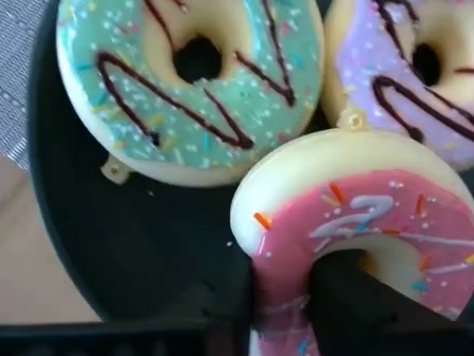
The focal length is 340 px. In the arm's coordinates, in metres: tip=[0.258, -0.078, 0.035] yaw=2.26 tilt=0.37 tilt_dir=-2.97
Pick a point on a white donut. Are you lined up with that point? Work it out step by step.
White donut: at (443, 69)
Going straight down, the gripper lands at: (260, 237)
Offset right in the image ≈ 0.063 m
Offset up in the image ≈ 0.064 m
Image right, in the arm's axes = (cos(yaw), sin(yaw)) = (cos(2.26), sin(2.26)) = (-0.636, 0.772)
Image up, in the arm's axes = (-sin(yaw), cos(yaw)) = (-0.772, -0.636)
Move = offset right · image right + offset up · image up = 0.063 · (-0.636, 0.772) + 0.064 · (-0.772, -0.636) = (-0.089, 0.008) m
Target = tip + move = (0.258, -0.078) + (-0.089, 0.008) = (0.169, -0.070) m
Length of the move = √((-0.089)² + 0.008²) = 0.089 m
Lined up (within 0.02 m)? 0.089 ≥ 0.02, so no
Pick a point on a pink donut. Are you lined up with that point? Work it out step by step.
Pink donut: at (364, 232)
Going straight down, the gripper lands at: (260, 237)
Offset right in the image ≈ 0.014 m
Offset up in the image ≈ 0.011 m
Image right, in the arm's axes = (cos(yaw), sin(yaw)) = (cos(2.26), sin(2.26)) = (-0.636, 0.772)
Image up, in the arm's axes = (-sin(yaw), cos(yaw)) = (-0.772, -0.636)
Move = offset right · image right + offset up · image up = 0.014 · (-0.636, 0.772) + 0.011 · (-0.772, -0.636) = (-0.017, 0.004) m
Target = tip + move = (0.258, -0.078) + (-0.017, 0.004) = (0.241, -0.074) m
Length of the move = √((-0.017)² + 0.004²) = 0.017 m
Lined up (within 0.02 m)? 0.017 < 0.02, so yes
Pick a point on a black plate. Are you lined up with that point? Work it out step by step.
Black plate: at (78, 201)
Going straight down, the gripper lands at: (260, 237)
Offset right in the image ≈ -0.065 m
Offset up in the image ≈ 0.017 m
Image right, in the arm's axes = (cos(yaw), sin(yaw)) = (cos(2.26), sin(2.26)) = (-0.636, 0.772)
Image up, in the arm's axes = (-sin(yaw), cos(yaw)) = (-0.772, -0.636)
Move = offset right · image right + offset up · image up = -0.065 · (-0.636, 0.772) + 0.017 · (-0.772, -0.636) = (0.028, -0.061) m
Target = tip + move = (0.258, -0.078) + (0.028, -0.061) = (0.286, -0.139) m
Length of the move = √(0.028² + (-0.061)²) = 0.067 m
Lined up (within 0.02 m)? 0.067 ≥ 0.02, so no
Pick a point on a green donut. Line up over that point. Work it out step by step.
Green donut: at (191, 86)
Going straight down, the gripper lands at: (260, 237)
Offset right in the image ≈ -0.028 m
Offset up in the image ≈ 0.052 m
Image right, in the arm's axes = (cos(yaw), sin(yaw)) = (cos(2.26), sin(2.26)) = (-0.636, 0.772)
Image up, in the arm's axes = (-sin(yaw), cos(yaw)) = (-0.772, -0.636)
Move = offset right · image right + offset up · image up = -0.028 · (-0.636, 0.772) + 0.052 · (-0.772, -0.636) = (-0.022, -0.055) m
Target = tip + move = (0.258, -0.078) + (-0.022, -0.055) = (0.236, -0.133) m
Length of the move = √((-0.022)² + (-0.055)²) = 0.059 m
Already lined up (within 0.02 m)? 0.059 ≥ 0.02, so no
